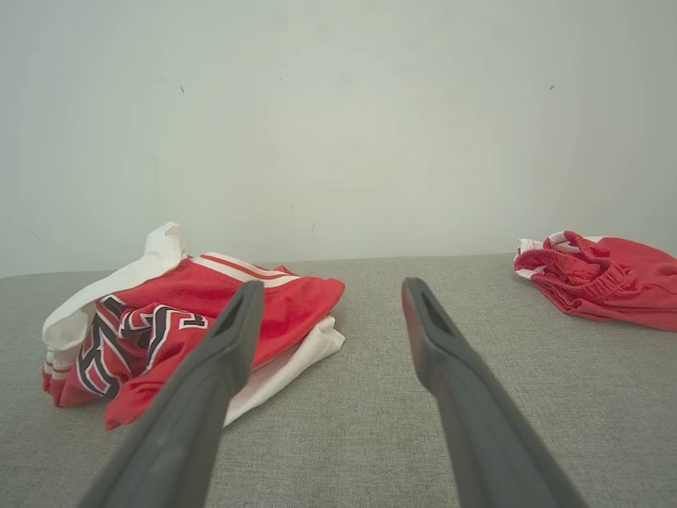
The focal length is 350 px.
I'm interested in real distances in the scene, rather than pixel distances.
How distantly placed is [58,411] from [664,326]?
495 mm

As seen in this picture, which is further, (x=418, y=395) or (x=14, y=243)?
(x=14, y=243)

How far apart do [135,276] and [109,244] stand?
566 millimetres

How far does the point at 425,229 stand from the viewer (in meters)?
0.623

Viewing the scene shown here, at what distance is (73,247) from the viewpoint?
2.370 ft

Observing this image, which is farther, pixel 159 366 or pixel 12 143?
pixel 12 143

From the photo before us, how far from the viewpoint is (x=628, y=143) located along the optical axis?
54.2 centimetres

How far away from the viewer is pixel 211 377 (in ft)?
0.246

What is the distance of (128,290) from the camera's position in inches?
9.04

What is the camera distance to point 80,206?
68.7 centimetres

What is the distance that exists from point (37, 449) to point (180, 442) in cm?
26.5

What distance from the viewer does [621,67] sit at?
51.4 centimetres

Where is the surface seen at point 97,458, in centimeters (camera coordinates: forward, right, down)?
(21.5, -15.8, 13.4)

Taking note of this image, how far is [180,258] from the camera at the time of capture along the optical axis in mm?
259

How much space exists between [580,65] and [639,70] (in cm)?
9.1

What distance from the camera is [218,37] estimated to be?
561 mm

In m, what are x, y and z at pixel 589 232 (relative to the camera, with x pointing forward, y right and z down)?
(0.591, 0.440, -0.038)

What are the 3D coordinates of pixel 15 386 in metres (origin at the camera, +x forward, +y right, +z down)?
(0.282, -0.276, 0.112)

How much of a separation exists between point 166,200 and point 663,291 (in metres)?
0.722

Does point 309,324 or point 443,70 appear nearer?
point 309,324

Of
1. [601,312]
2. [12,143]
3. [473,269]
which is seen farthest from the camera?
[12,143]

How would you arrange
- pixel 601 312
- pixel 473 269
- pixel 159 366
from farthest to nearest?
pixel 473 269
pixel 601 312
pixel 159 366

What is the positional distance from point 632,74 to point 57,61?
36.63 inches
